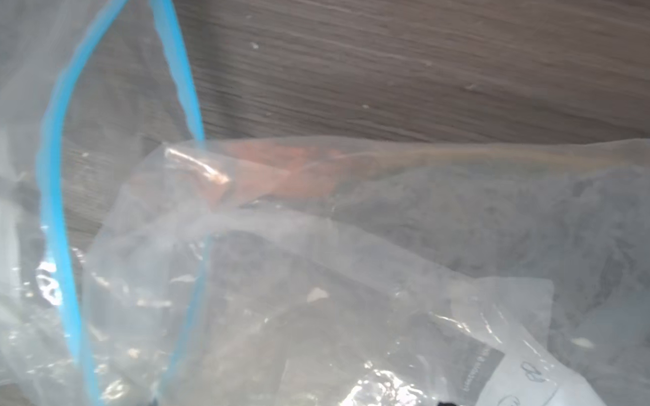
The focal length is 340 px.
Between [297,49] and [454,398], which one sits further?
[297,49]

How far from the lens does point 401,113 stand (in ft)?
0.60

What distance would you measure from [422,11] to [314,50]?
0.193 feet

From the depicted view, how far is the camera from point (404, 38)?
7.32 inches

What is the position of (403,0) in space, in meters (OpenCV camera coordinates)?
(0.040, -0.099, 0.187)

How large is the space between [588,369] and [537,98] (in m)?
0.13

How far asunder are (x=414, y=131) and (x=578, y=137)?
0.267 feet

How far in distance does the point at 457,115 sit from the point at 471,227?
0.180 ft

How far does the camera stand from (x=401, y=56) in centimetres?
18.6

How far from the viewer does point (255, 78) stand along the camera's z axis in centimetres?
18.7

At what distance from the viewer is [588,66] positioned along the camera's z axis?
0.600 feet

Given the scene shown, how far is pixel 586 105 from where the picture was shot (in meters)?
0.18

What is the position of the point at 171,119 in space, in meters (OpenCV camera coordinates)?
(-0.086, -0.043, 0.186)

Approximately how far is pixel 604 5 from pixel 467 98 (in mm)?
78

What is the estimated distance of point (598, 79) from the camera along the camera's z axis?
0.18m

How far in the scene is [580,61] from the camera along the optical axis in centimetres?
18.3

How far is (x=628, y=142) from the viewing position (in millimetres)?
180

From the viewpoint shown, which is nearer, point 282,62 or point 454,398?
point 454,398

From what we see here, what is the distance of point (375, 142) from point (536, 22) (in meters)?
0.10

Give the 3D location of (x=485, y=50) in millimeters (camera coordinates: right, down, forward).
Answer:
(82, -73, 185)
